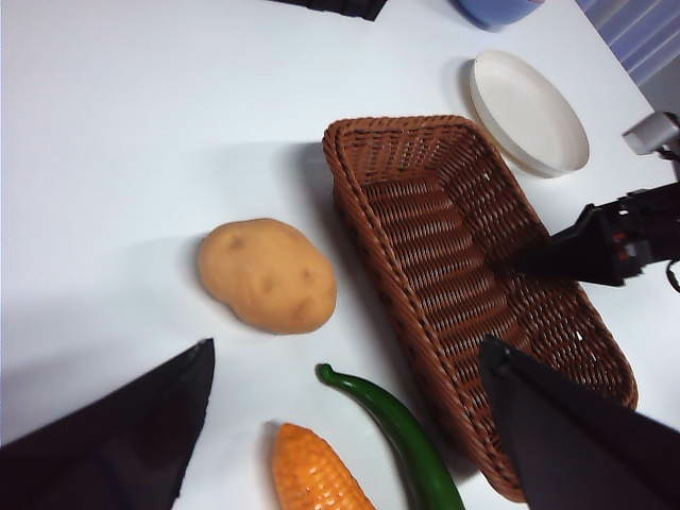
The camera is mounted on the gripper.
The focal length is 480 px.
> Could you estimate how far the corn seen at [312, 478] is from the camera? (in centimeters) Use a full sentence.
Looking through the camera, the corn seen at [312, 478] is about 26.3 centimeters away.
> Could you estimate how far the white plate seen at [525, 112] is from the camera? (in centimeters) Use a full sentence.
Looking through the camera, the white plate seen at [525, 112] is about 66.7 centimeters away.
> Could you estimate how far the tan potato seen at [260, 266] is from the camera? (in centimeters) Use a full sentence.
Looking through the camera, the tan potato seen at [260, 266] is about 29.2 centimeters away.
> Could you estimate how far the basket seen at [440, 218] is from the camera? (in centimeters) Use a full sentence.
Looking through the camera, the basket seen at [440, 218] is about 45.2 centimeters away.
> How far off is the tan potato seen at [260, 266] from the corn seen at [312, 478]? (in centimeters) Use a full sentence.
Between the corn seen at [312, 478] and the tan potato seen at [260, 266], the distance is 12.3 centimeters.
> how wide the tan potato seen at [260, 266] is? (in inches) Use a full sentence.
Edge to edge, the tan potato seen at [260, 266] spans 3.6 inches.
